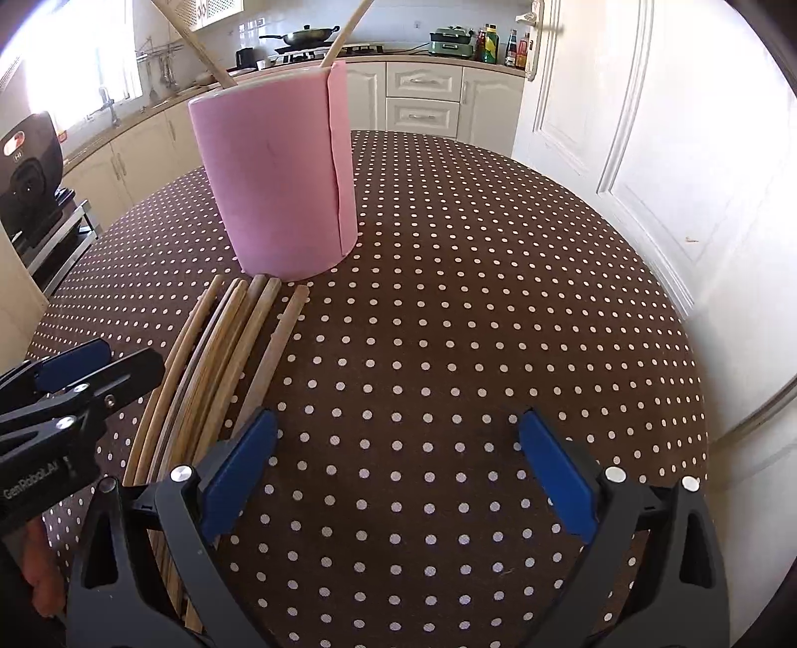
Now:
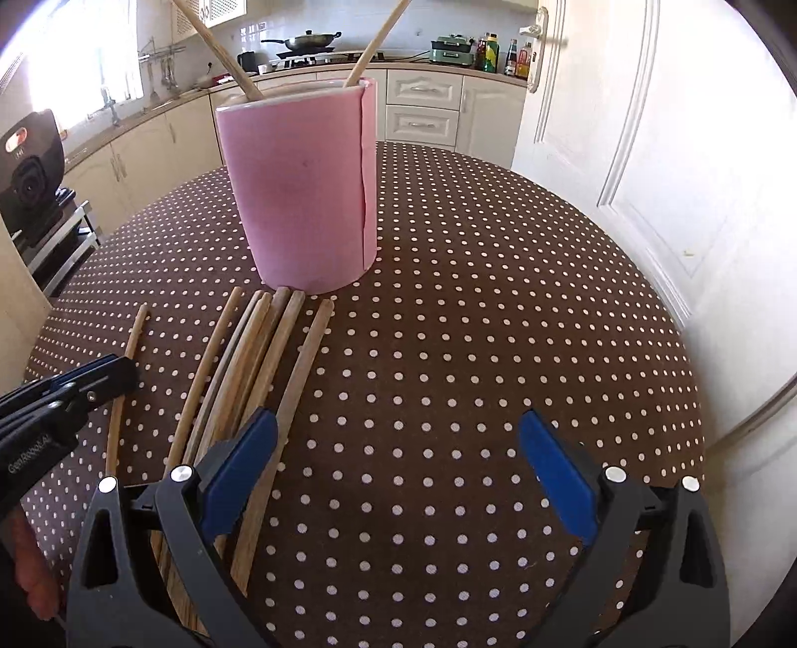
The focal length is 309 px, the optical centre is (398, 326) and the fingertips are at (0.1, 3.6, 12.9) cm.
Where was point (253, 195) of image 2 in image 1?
[227, 184]
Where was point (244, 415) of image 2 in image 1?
[214, 402]
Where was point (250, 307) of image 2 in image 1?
[226, 295]
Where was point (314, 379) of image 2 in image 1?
[284, 366]
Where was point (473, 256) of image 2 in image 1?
[459, 240]
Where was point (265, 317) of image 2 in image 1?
[240, 305]
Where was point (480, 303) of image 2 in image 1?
[462, 288]
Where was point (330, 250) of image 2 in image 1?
[304, 237]
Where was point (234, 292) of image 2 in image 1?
[214, 282]
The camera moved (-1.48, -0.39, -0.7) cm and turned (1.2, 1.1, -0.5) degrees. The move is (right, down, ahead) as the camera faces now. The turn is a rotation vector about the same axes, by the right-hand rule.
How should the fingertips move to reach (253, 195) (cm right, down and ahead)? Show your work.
In image 1: (227, 184)
Lens distortion: too large to triangulate
Depth by eye ≈ 12.5 cm
Right of the camera ≈ -6.8 cm
Down from the camera ≈ -6.2 cm
Offset = (right, down, depth) - fingertips = (-6.8, -6.2, 12.5) - (0.1, 3.6, 12.9) = (-6.9, -9.8, -0.4) cm
Between the fingers? no
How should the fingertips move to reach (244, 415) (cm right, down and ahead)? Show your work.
In image 1: (214, 402)
Lens distortion: too large to triangulate
Depth by eye ≈ 11.5 cm
Right of the camera ≈ -6.5 cm
Down from the camera ≈ 3.8 cm
Offset = (right, down, depth) - fingertips = (-6.5, 3.8, 11.5) - (0.1, 3.6, 12.9) = (-6.6, 0.2, -1.4) cm
Between the fingers? no
